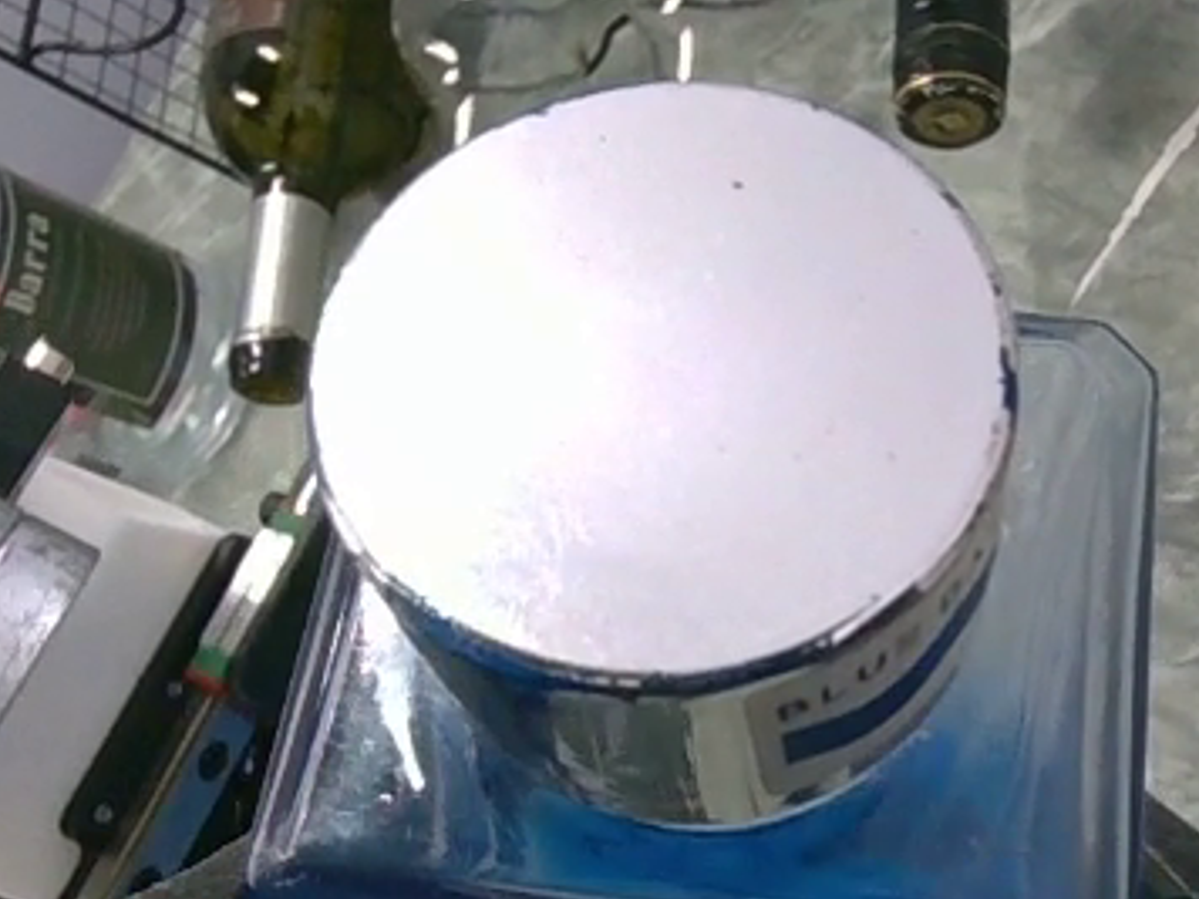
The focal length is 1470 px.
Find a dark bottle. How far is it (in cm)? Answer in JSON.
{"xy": [314, 102], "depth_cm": 51.8}
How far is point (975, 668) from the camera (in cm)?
10.4
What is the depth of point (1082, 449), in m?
0.116
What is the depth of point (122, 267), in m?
0.551
